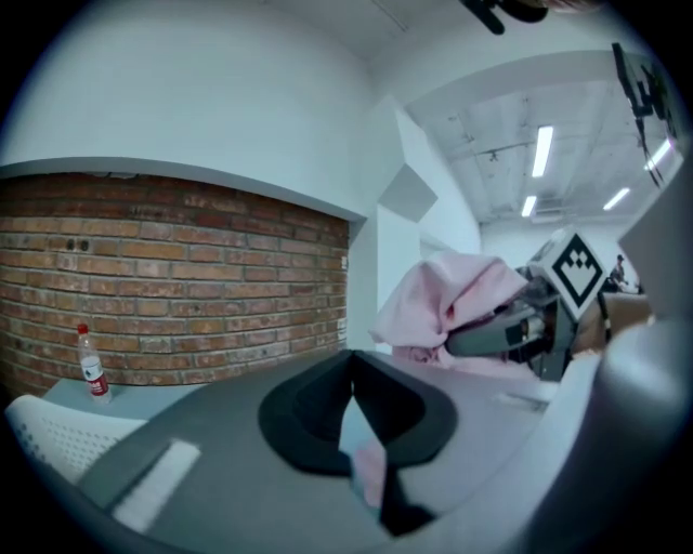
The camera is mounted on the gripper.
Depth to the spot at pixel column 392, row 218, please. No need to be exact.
78 cm.
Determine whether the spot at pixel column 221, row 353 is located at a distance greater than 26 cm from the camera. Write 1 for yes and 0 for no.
1
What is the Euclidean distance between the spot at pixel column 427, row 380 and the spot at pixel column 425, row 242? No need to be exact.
154 cm.
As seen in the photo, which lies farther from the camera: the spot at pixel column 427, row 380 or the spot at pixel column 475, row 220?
The spot at pixel column 475, row 220.
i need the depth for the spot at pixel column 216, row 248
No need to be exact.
45 cm.
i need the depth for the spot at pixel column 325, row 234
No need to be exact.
75 cm.
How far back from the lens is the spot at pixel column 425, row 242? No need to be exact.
141 cm.
